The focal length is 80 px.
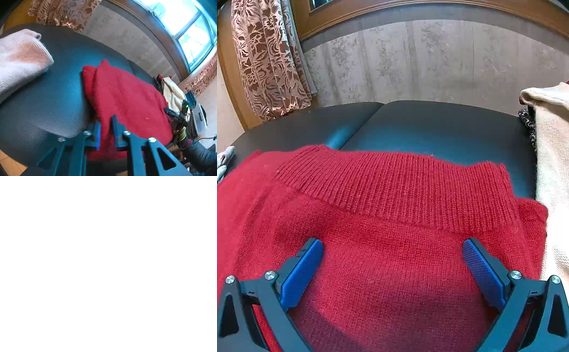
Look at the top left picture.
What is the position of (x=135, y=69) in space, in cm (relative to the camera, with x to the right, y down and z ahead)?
(16.4, -14.1, 44.8)

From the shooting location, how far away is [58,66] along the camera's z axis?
0.156m

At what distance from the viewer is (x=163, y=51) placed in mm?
608

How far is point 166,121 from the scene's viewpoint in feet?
0.831

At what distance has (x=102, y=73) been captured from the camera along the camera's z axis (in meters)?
0.183

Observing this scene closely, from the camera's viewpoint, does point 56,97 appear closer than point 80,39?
Yes

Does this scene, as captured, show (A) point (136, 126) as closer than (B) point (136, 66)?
Yes

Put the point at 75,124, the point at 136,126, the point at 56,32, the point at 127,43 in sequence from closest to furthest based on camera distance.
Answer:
1. the point at 75,124
2. the point at 136,126
3. the point at 56,32
4. the point at 127,43

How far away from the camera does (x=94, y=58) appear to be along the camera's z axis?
0.261 metres

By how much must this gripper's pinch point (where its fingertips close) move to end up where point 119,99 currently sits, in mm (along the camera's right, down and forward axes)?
(25, -23, 40)

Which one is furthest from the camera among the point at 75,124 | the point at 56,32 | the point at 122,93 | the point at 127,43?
the point at 127,43

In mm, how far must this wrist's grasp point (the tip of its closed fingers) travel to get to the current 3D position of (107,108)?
11

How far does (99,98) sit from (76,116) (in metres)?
0.050

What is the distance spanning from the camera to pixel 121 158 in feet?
0.339

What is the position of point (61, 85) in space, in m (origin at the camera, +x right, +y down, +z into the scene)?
(-0.086, -0.015, 0.138)

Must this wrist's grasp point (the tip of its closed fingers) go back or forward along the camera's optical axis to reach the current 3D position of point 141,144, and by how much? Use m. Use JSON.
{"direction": "back", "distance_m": 0.067}

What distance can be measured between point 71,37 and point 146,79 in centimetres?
46.0

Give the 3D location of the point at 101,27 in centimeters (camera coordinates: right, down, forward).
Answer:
(-4.6, -50.9, 48.4)

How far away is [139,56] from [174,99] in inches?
19.45

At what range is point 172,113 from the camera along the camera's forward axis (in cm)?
26.4

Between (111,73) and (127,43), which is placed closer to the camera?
(111,73)

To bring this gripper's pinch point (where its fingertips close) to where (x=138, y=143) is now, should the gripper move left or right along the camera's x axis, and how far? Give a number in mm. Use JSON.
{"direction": "right", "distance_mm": 28}

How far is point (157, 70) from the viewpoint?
31.24 inches

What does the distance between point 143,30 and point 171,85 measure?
498 millimetres

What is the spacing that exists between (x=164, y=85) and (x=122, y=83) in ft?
1.696

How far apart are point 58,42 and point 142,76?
45.3 centimetres

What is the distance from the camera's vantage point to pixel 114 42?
23.20 inches
